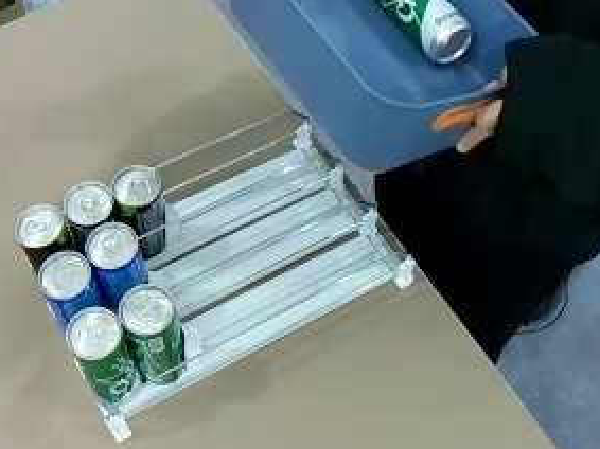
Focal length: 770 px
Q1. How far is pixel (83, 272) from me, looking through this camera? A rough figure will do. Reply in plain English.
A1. That's 0.70 metres.

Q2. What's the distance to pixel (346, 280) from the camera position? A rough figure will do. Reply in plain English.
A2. Its depth is about 0.87 metres.

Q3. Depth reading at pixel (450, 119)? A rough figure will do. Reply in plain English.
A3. 0.61 metres from the camera.

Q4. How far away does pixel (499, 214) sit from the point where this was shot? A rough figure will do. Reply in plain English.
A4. 0.90 metres from the camera.

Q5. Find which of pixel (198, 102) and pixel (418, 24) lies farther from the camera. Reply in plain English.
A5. Pixel (198, 102) is more distant.

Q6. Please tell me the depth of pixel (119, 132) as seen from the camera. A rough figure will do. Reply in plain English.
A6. About 0.98 metres from the camera.

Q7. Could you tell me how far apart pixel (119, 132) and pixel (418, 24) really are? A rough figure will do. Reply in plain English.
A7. Close to 0.45 metres.

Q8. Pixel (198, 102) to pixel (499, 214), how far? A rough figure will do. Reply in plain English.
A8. ~0.42 metres

